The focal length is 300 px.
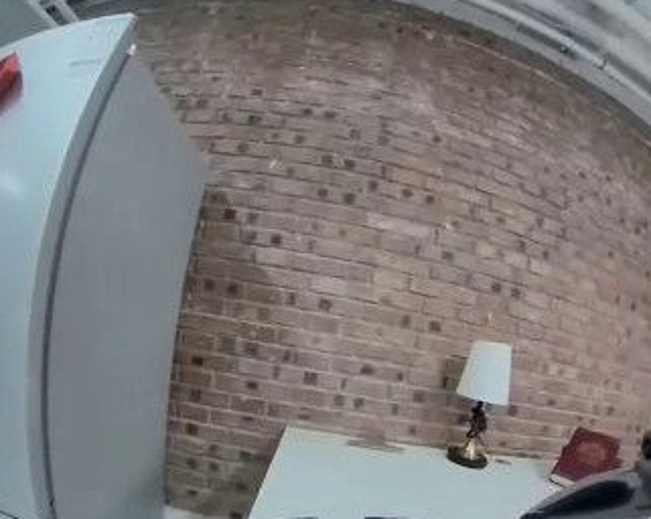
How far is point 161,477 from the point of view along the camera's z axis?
715 millimetres

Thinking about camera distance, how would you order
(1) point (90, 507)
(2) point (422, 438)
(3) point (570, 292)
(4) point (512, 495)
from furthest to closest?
1. (3) point (570, 292)
2. (2) point (422, 438)
3. (4) point (512, 495)
4. (1) point (90, 507)

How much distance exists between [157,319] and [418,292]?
774mm

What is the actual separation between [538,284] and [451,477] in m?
0.756

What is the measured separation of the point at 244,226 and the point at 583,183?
1.338 m

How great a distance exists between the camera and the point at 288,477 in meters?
0.524

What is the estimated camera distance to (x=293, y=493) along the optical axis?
461 mm

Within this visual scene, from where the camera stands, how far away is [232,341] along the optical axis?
0.912 metres

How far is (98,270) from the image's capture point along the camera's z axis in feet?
1.633

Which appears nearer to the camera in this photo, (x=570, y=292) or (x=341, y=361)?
(x=341, y=361)

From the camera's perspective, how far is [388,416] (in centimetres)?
86.5

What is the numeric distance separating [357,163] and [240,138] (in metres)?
0.405

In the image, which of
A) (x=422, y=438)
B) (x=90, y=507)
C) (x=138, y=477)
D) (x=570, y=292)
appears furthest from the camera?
(x=570, y=292)

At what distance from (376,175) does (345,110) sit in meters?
0.273

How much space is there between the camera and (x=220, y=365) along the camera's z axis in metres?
0.893

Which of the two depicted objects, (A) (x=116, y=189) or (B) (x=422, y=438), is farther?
(B) (x=422, y=438)

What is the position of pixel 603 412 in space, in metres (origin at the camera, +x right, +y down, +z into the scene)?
(1.168, 0.537, 0.875)

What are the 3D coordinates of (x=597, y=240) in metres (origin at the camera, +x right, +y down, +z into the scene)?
(1.096, -0.160, 1.040)

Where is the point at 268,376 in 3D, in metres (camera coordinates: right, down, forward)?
(-0.182, 0.355, 0.889)

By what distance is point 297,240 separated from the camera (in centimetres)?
99.1

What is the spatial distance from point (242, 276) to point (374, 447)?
675 millimetres

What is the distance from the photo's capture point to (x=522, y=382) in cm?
90.1

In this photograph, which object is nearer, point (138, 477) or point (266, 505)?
point (266, 505)
